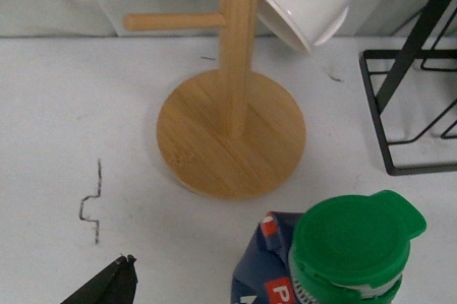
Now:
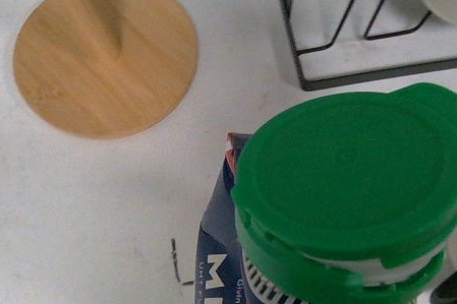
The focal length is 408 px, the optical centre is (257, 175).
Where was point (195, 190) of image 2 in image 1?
hidden
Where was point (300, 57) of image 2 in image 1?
[389, 147]
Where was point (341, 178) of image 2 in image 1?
moved
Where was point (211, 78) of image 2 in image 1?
[314, 158]
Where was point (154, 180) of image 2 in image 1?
hidden
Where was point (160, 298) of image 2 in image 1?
out of view
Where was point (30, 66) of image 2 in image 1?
[170, 134]
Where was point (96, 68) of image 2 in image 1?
[224, 141]
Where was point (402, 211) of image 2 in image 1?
on the gripper
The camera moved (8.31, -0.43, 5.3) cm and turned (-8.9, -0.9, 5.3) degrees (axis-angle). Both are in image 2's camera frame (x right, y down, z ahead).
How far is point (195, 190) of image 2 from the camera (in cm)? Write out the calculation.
In image 1: hidden, so can't triangulate
Estimated depth ≈ 26.8 cm
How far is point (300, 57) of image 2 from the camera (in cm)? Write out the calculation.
In image 1: (389, 147)
Lens distortion: small
Without the rotation = (389, 147) rotated by (8.9, 0.9, -5.3) degrees = (393, 69)
Shift in x = 393 − 300 = 93 px
Pixels from centre = 393 − 257 = 136 px
Depth = (focal length × move right − pixels from centre × move ahead) ÷ shift = (408 × 8.31 − 136 × 5.3) ÷ 93 = (3390.48 − 720.8) ÷ 93 = 2669.68 ÷ 93 = 28.7 cm
